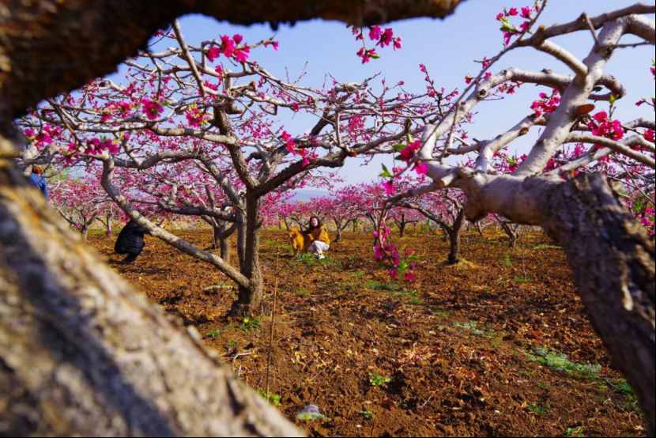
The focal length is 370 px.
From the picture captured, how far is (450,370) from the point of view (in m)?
4.05

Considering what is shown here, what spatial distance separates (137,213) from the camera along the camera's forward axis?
14.6 ft

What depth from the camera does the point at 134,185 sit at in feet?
33.4

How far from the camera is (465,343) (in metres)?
4.95

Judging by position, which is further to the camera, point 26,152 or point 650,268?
point 26,152

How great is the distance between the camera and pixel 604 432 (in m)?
3.08

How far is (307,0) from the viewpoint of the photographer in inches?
48.4

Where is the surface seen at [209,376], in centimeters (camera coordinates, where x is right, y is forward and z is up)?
(-34, 105, -45)

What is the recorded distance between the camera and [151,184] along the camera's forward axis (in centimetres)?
1004

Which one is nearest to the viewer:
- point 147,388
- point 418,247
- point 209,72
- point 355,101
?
point 147,388

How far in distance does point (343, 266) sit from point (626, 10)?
9.74 meters

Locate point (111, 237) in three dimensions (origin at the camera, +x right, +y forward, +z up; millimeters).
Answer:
(-13396, 22688, -1151)

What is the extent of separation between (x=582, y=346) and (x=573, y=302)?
229 centimetres

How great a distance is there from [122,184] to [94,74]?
13.2m

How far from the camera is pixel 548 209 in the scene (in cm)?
153

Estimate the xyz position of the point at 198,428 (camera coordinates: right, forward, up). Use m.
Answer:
(-0.35, 0.98, -0.56)

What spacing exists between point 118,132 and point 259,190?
1844mm

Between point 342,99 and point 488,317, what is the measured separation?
14.6 ft

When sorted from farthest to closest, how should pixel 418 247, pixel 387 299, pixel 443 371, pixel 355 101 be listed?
pixel 418 247, pixel 387 299, pixel 355 101, pixel 443 371

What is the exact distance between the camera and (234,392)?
108cm

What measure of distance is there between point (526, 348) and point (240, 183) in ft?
28.6

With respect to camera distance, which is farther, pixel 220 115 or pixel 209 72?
pixel 220 115

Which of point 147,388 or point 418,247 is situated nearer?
point 147,388
